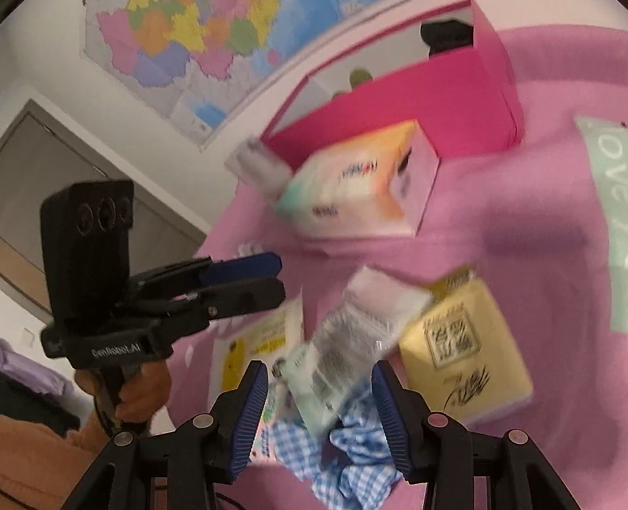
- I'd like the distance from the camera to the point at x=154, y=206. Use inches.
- Approx. 52.5 in.
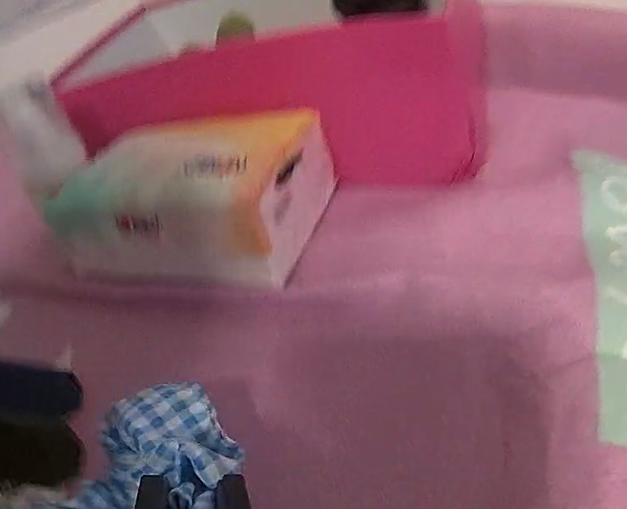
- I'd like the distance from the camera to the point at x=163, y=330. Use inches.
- Approx. 8.9 in.
